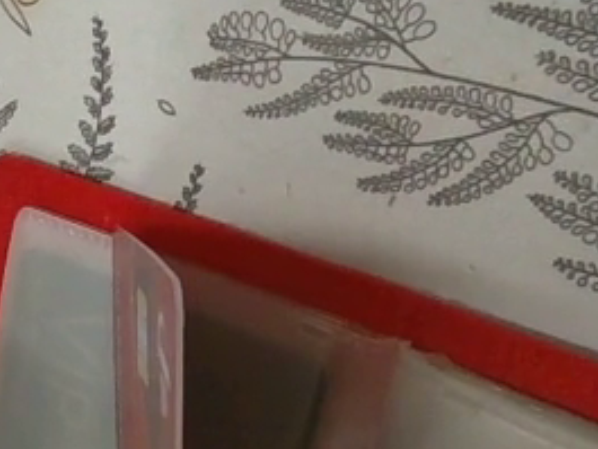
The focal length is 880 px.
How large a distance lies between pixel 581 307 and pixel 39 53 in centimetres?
8.8

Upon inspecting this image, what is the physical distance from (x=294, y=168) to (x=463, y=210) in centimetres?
2.3

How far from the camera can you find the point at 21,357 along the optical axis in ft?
0.461

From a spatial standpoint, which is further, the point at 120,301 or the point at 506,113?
the point at 120,301

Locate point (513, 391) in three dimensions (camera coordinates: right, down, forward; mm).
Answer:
(25, 20, 108)

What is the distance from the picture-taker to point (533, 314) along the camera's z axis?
0.355ft

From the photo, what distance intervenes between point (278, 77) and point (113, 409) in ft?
0.183

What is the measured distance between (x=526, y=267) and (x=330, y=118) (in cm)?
3.1

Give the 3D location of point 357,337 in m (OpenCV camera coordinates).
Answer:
(0.007, 0.014, 0.115)

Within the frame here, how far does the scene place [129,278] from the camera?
0.125 m

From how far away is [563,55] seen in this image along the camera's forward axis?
0.341 feet

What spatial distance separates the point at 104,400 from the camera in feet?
0.436

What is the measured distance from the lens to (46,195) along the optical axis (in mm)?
138

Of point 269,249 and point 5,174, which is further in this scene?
point 5,174

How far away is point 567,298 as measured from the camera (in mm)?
106

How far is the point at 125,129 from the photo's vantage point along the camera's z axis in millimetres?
132
